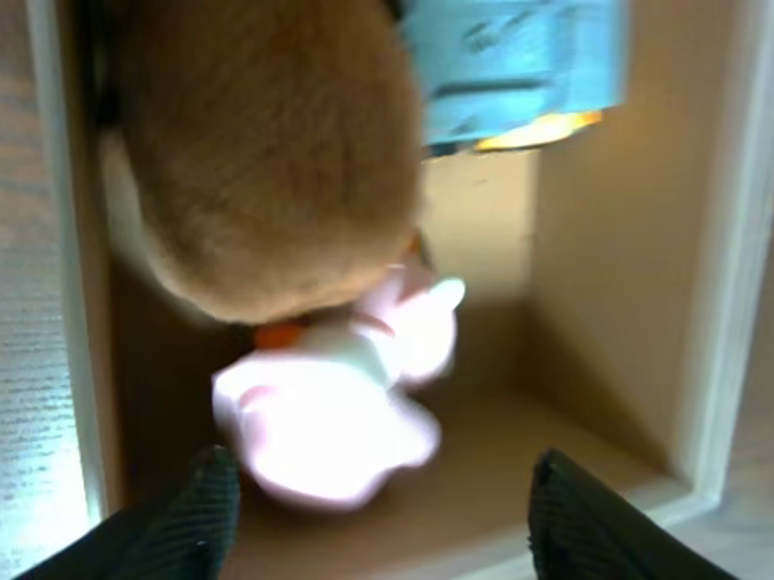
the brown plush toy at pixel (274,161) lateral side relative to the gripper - Left
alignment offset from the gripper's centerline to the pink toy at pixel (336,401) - Left 1.0 cm, then down 2.3 cm
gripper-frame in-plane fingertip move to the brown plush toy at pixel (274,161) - Left 2.1 cm, then up 4.6 cm
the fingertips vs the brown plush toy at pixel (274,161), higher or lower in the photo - Lower
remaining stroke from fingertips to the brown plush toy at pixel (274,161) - 4.9 cm
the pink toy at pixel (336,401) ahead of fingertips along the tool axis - 5.1 cm
